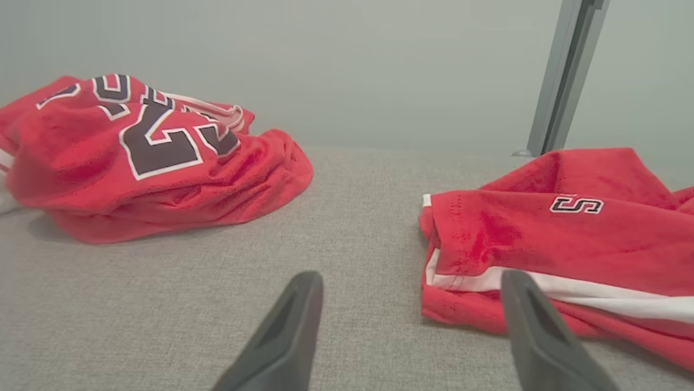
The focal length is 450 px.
Find which of the point at column 465, row 113 and the shorts @ column 657, row 259 lies farther from the camera. point at column 465, row 113
Pick the nearer of the point at column 367, row 353 and the point at column 239, row 140. point at column 367, row 353
How far is the point at column 419, row 321 to the shorts @ column 657, row 259? Answer in centimetres. 13.1
What distance separates the point at column 198, row 222 from the camera? Answer in centimetres. 31.6
Estimate depth: the point at column 445, row 288. Answer in centimetres. 24.2
